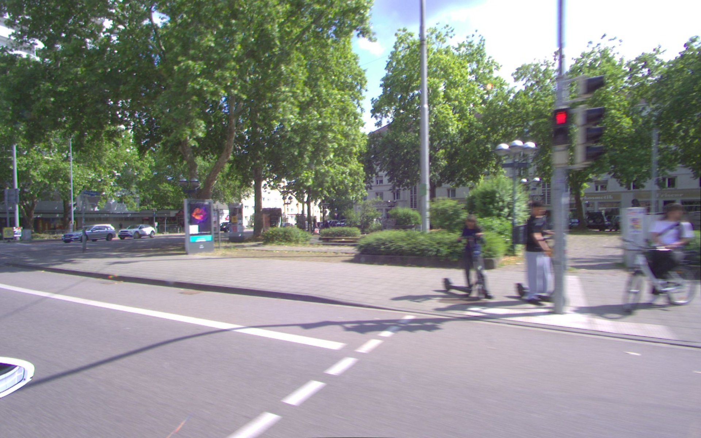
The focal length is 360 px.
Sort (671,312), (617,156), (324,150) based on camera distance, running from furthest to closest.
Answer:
(617,156)
(324,150)
(671,312)

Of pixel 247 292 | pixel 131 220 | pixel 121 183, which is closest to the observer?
pixel 247 292

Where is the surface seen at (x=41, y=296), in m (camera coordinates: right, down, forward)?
(-7.18, 1.57, 8.33)

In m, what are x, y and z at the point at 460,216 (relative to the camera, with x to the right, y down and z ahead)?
(3.63, -0.27, 11.87)

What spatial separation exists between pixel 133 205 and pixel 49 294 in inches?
2281

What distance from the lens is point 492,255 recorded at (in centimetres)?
1031

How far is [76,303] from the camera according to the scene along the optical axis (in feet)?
24.3

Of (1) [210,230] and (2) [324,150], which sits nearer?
(1) [210,230]

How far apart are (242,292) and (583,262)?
9909mm

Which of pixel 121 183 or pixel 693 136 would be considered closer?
pixel 693 136

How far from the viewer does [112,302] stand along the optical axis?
24.8ft

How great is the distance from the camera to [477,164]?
4190cm

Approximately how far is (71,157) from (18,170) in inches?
449

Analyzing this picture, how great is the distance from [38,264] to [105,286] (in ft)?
23.2

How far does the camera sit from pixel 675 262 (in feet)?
18.8

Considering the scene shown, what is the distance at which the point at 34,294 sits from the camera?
27.8ft

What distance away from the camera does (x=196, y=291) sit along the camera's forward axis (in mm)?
8902

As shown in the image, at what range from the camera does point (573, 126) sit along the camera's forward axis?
17.7ft

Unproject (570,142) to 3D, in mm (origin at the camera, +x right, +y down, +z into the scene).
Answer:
(3330, -1215, 5434)

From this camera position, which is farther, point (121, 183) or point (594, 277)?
point (121, 183)

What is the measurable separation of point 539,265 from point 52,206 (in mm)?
73752

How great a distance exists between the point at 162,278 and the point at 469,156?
3755cm

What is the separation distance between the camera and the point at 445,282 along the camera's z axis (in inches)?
301
